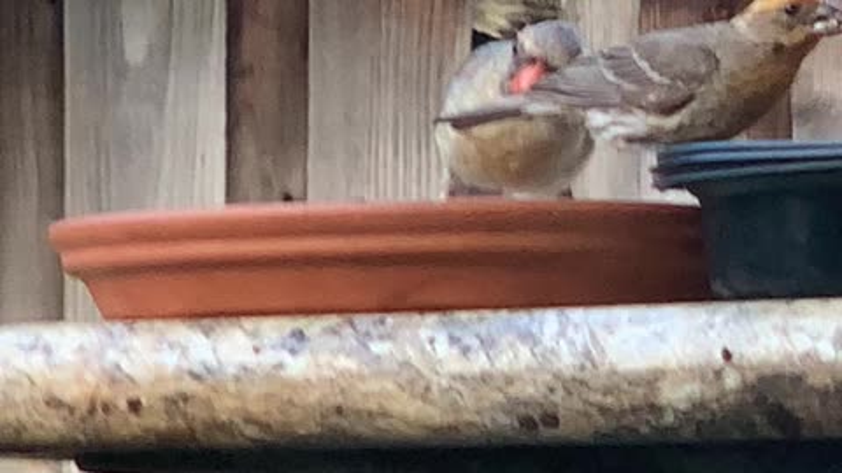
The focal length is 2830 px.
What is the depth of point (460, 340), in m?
0.862
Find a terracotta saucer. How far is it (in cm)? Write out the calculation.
Location: (383, 258)
Edge pixels: (62, 258), (699, 253)
Size in pixels = sqrt((699 - 62)^2 + (258 - 253)^2) = 637 px
Real size: about 20.2 cm
Depth = focal length * real size / size in pixels = 2830 * 20.2 / 637 = 89.7 cm
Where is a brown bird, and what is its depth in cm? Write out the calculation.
Location: (520, 137)
Edge pixels: (502, 193), (530, 25)
Size in pixels = sqrt((530 - 502)^2 + (193 - 25)^2) = 170 px
Real size: about 6.5 cm
Depth = focal length * real size / size in pixels = 2830 * 6.5 / 170 = 108.2 cm
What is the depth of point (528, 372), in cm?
85.0
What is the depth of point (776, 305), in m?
0.846
